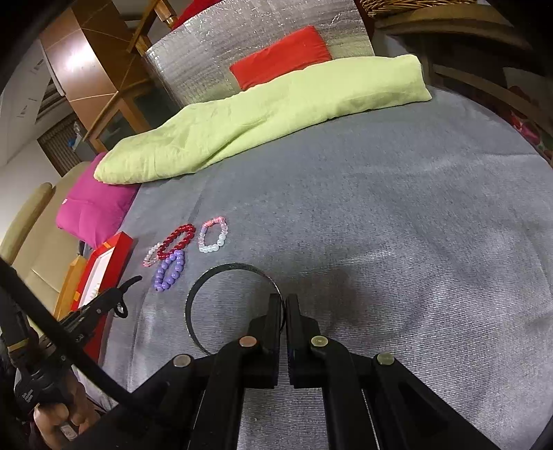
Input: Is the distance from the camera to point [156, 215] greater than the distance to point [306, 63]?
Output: no
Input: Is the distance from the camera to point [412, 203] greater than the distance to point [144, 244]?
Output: no
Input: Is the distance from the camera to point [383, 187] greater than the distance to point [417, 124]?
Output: no
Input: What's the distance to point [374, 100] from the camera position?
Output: The camera sees point [374, 100] at a depth of 29 cm.
